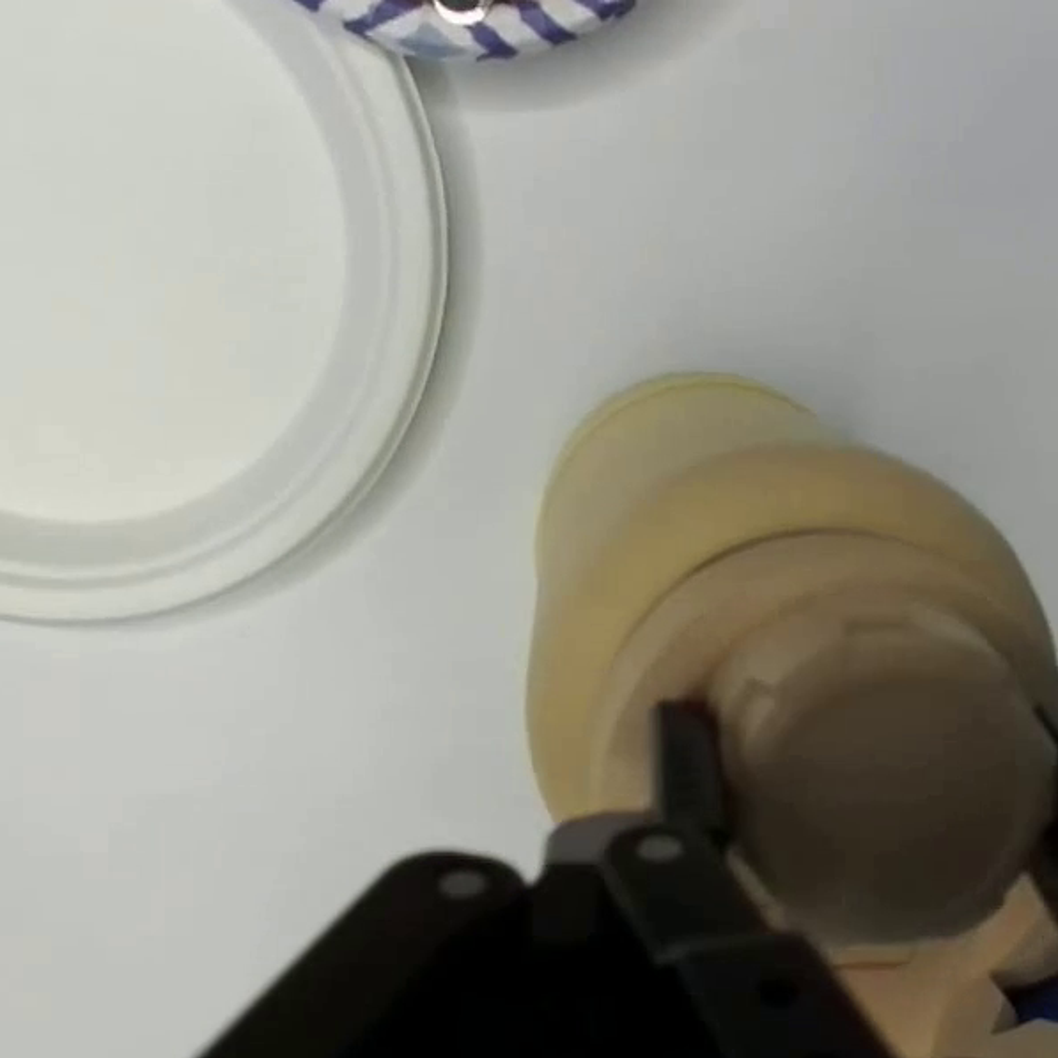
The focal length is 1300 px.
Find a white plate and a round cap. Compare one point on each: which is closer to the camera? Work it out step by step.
White plate: pixel (39, 227), depth ≈ 37.1 cm
Round cap: pixel (881, 732), depth ≈ 15.3 cm
Depths: 15.3 < 37.1
Closer to the camera: round cap
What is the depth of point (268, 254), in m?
0.375
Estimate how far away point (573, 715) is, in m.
0.197
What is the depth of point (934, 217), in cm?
38.1
